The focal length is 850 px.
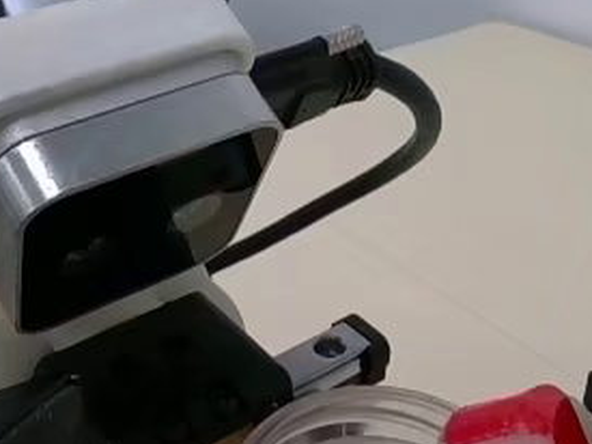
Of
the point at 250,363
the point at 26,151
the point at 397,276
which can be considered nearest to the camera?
the point at 26,151

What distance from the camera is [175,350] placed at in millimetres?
148

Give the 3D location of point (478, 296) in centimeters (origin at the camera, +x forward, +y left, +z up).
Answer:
(44.3, -9.4, -3.9)

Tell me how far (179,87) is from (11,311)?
0.139 feet

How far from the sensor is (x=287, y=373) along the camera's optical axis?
14.6 centimetres

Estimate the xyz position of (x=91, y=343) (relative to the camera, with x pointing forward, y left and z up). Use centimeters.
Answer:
(14.7, 3.6, -2.2)

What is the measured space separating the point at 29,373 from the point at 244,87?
6.9 centimetres

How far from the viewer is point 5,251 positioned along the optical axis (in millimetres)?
115

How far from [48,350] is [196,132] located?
0.182 feet

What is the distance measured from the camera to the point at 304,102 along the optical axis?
16.0 cm

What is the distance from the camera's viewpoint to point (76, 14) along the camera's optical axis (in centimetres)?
12.2

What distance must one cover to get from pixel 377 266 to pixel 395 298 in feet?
0.115

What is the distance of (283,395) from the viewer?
14.4 centimetres

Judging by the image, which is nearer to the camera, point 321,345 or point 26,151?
point 26,151

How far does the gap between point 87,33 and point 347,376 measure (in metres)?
0.081

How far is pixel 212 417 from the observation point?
14.1cm

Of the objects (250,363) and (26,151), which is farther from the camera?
(250,363)

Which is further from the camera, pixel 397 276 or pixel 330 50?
pixel 397 276

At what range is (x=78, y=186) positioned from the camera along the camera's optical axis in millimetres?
109

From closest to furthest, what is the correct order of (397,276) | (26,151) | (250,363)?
(26,151) → (250,363) → (397,276)

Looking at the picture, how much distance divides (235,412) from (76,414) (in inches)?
1.97

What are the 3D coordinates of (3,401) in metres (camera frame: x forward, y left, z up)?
(0.085, 0.030, -0.019)

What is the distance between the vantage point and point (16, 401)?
0.279 ft
